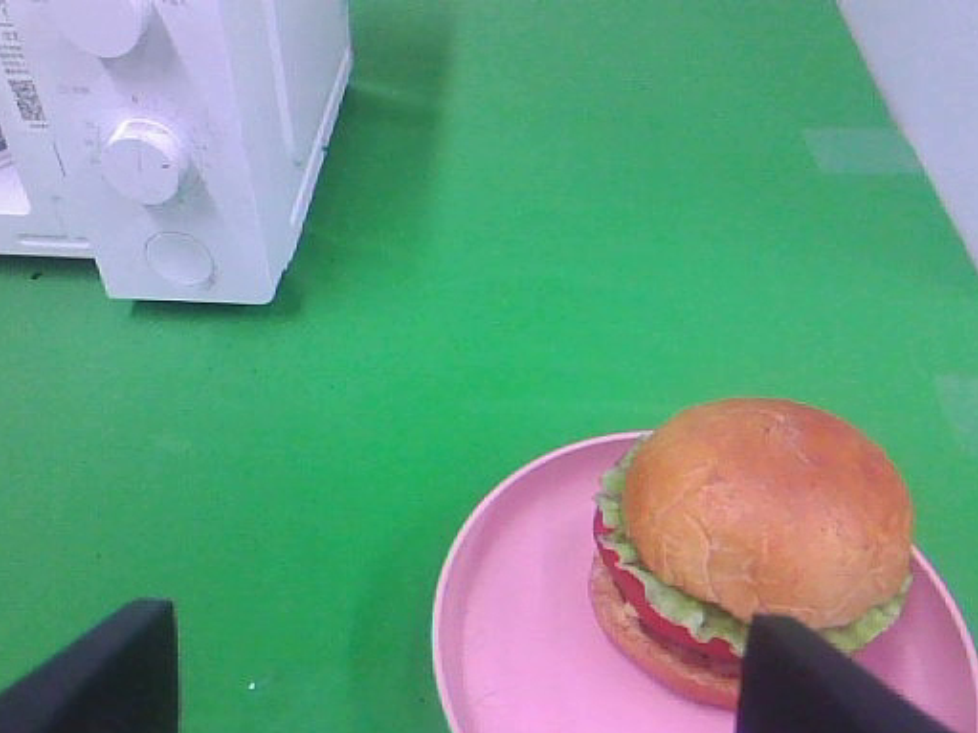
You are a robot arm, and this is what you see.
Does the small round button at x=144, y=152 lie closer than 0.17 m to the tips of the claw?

No

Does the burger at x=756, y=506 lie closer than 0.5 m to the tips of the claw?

Yes

